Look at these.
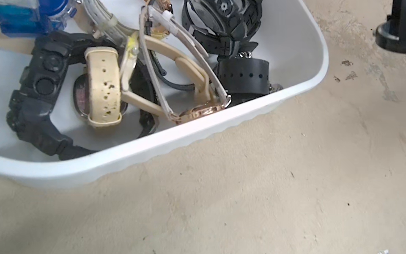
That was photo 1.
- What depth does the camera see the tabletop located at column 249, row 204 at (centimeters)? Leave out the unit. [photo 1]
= 21.0
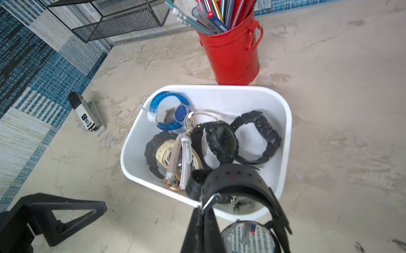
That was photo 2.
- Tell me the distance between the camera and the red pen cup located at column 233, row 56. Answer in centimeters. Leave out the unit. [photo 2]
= 27.4
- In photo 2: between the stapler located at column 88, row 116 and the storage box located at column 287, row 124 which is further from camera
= stapler
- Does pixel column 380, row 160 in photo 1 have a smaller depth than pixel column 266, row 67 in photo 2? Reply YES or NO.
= YES
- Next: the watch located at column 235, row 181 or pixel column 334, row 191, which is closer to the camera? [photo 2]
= watch located at column 235, row 181
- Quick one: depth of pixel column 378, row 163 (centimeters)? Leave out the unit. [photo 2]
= 20.1
